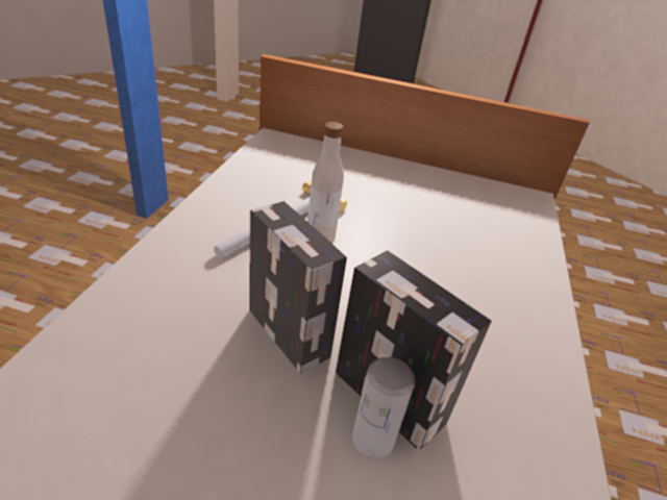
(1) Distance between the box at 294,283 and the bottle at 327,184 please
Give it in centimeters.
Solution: roughly 29.3 cm
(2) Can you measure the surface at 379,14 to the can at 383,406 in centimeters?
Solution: Best guess: 244.4 cm.
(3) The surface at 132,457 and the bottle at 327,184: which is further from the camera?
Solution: The bottle at 327,184 is further.
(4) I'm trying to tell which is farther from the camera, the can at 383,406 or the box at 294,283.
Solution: The box, I'd say.
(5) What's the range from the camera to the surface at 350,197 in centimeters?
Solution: 109.1 cm, roughly.
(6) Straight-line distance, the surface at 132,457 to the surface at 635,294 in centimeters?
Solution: Approximately 234.9 cm.
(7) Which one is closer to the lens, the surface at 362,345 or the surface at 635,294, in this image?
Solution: That's the surface at 362,345.
